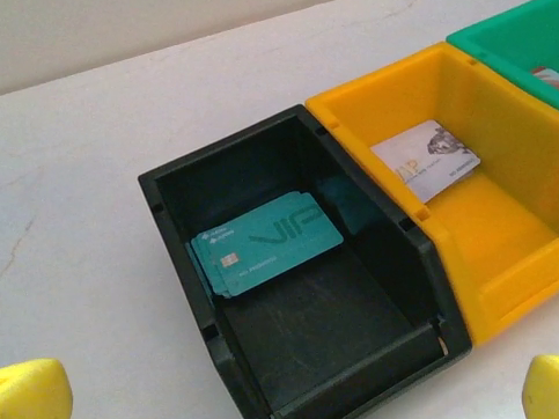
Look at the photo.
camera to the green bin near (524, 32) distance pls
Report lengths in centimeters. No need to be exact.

Around 36 cm.

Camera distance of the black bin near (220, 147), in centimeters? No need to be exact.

Depth: 30 cm.

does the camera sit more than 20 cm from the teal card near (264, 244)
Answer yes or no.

Yes.

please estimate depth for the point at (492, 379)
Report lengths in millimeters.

It's 250 mm away.

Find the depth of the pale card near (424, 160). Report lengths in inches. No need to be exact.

13 in.

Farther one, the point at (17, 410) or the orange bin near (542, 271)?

It's the orange bin near (542, 271).

